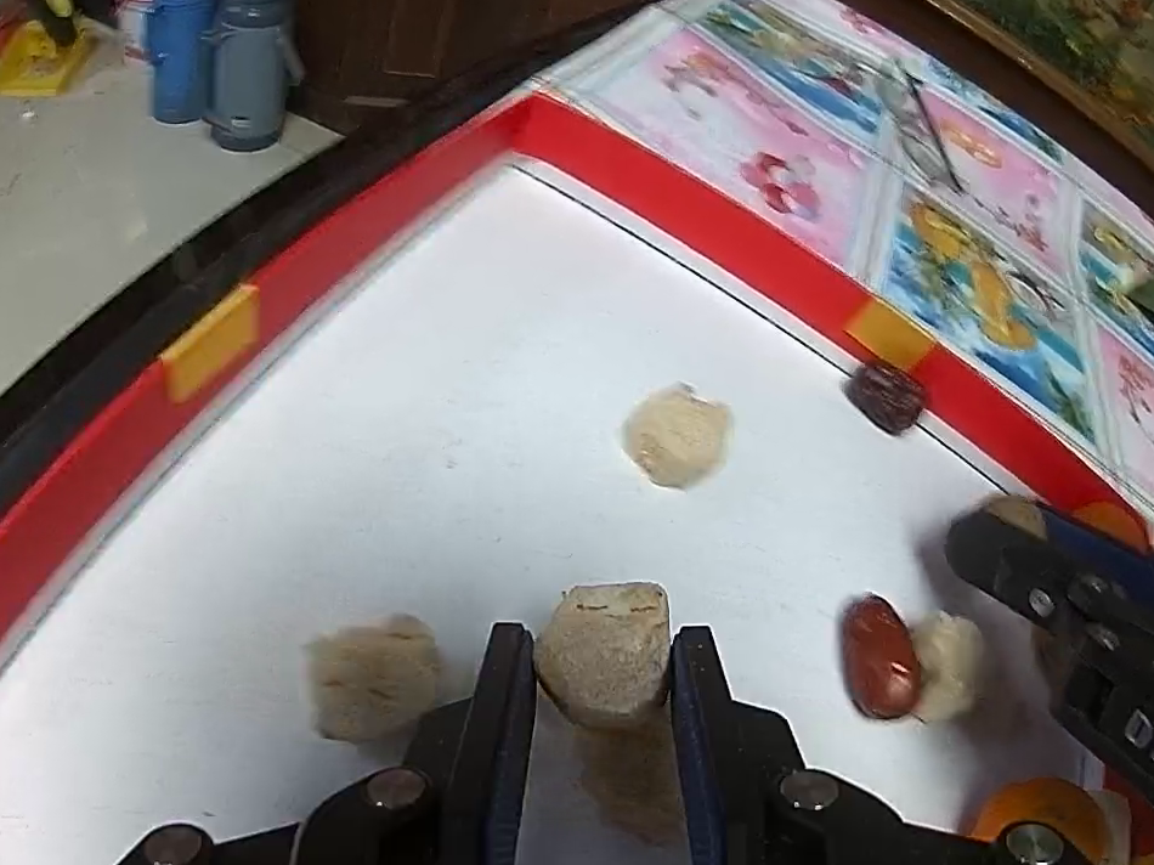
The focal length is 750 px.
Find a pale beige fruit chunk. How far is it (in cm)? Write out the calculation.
Pixel: (606, 637)
Opposite edges: (601, 586), (601, 727)
Size in pixels = 727 - 586 = 141 px
Real size: about 2.3 cm
Distance = focal length * real size / size in pixels = 750 * 2.3 / 141 = 12.2 cm
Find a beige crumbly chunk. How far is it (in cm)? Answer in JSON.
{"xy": [377, 680], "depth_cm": 11.0}
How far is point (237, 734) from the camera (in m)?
0.109
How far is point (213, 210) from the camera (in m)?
1.138
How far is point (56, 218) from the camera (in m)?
1.020
